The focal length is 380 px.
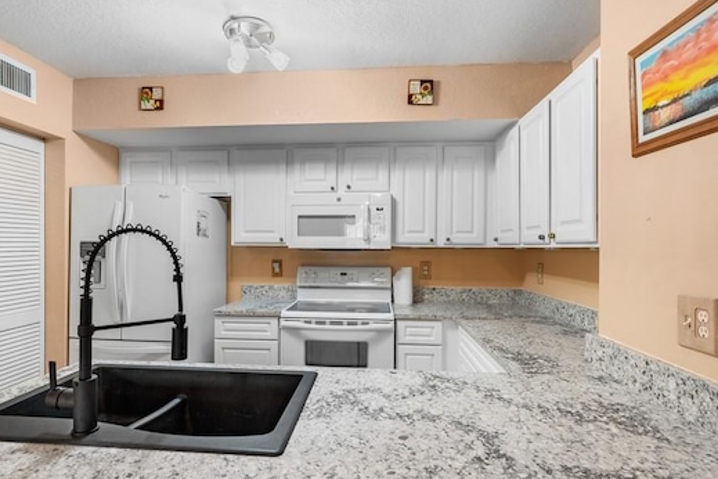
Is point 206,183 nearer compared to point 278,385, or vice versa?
point 278,385

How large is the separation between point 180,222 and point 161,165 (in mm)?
846

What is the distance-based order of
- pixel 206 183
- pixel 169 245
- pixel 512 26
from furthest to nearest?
1. pixel 206 183
2. pixel 512 26
3. pixel 169 245

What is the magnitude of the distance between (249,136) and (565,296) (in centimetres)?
239

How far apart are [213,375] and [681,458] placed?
1.17 metres

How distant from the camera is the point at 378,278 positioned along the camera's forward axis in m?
3.12

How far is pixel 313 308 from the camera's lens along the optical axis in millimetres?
2865

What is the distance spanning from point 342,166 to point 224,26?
1251 mm

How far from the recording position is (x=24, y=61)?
219 cm

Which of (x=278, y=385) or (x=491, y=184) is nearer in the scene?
(x=278, y=385)

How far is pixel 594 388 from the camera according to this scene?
1.15 m

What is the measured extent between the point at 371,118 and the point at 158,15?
131 cm

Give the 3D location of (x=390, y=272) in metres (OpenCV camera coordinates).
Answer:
(0.25, 0.27, 3.13)

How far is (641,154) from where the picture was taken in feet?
3.65

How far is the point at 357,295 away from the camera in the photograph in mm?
3126

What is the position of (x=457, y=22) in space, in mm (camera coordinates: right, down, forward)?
(507, -1134, 2035)

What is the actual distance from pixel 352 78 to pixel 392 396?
6.91 ft

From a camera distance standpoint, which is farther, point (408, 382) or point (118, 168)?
point (118, 168)

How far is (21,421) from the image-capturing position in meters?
0.79

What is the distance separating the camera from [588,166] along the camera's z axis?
1.55m

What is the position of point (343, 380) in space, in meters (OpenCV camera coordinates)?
(-0.05, 0.43, 1.15)

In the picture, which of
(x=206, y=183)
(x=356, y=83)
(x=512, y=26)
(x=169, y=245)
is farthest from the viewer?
(x=206, y=183)

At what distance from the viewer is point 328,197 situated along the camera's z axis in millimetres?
2780
